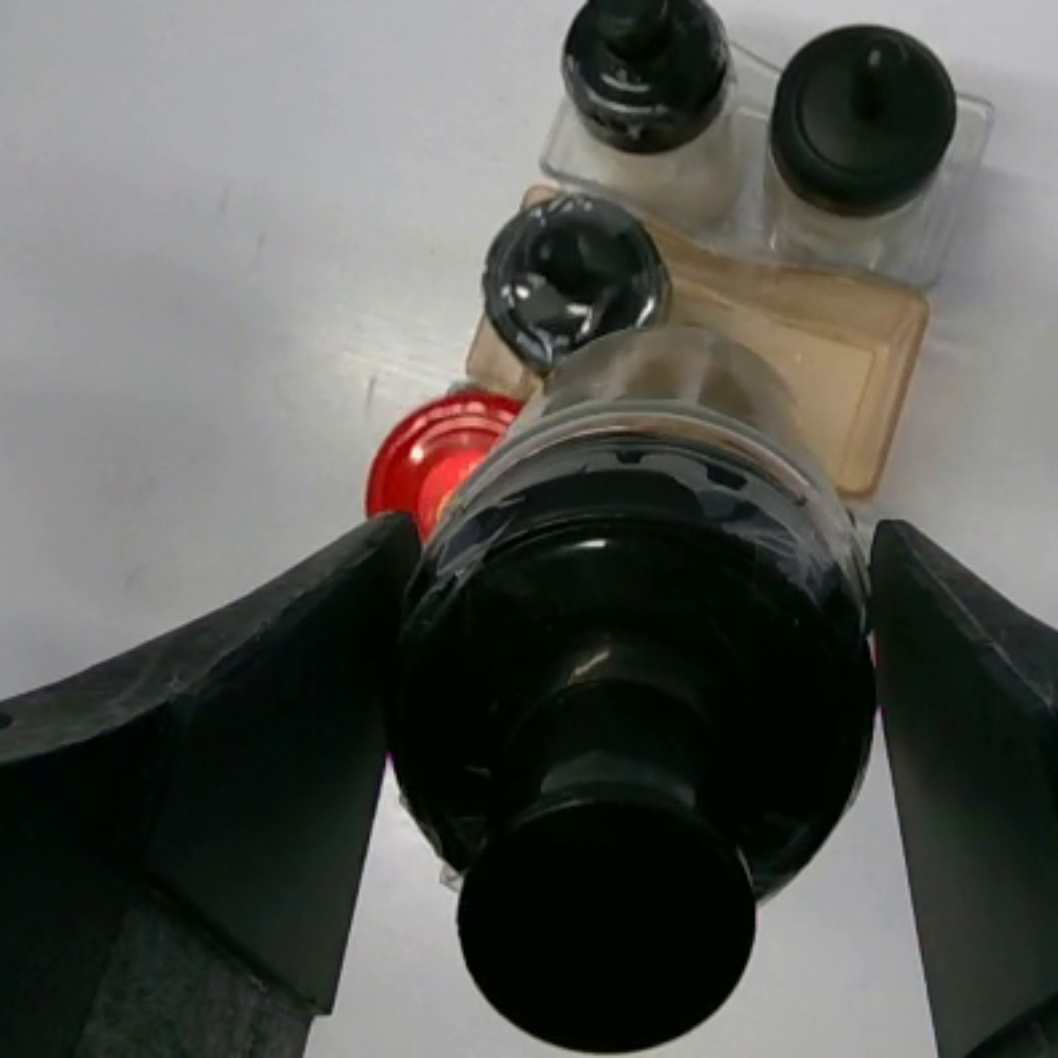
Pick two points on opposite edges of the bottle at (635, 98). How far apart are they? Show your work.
Real size: about 5.8 cm
Edge pixels: (568, 104), (733, 91)
Size in the image = sqrt((733 - 568)^2 + (104 - 91)^2) = 166 px
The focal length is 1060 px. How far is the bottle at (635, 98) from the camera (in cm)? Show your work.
Depth = focal length * real size / size in the image = 1060 * 5.8 / 166 = 37.0 cm
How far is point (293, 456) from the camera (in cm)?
46.1
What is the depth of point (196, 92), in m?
0.487
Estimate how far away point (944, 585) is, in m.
0.113
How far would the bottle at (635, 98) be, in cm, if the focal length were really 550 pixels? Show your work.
Depth = focal length * real size / size in the image = 550 * 5.8 / 166 = 19.2 cm
